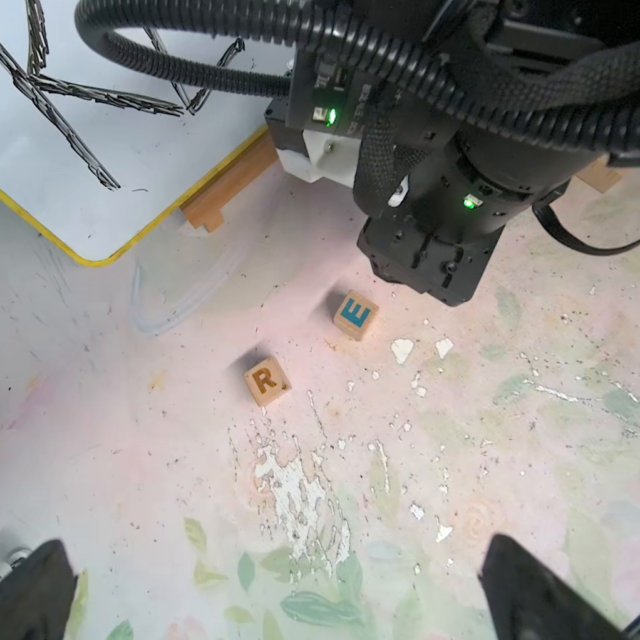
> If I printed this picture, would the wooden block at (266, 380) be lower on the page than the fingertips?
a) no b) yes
a) no
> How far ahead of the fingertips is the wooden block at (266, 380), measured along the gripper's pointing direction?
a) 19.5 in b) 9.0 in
b) 9.0 in
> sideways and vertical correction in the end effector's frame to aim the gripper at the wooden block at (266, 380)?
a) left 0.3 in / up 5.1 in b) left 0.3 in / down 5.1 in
b) left 0.3 in / down 5.1 in
